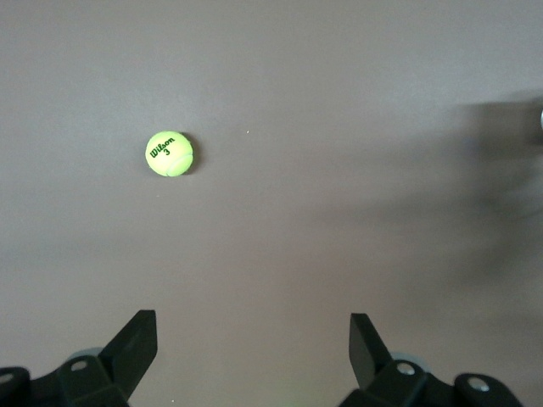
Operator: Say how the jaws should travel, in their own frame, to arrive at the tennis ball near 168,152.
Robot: 143 mm left, 114 mm up and 321 mm forward
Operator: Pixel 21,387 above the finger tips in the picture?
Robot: no
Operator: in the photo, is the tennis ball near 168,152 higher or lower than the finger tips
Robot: higher
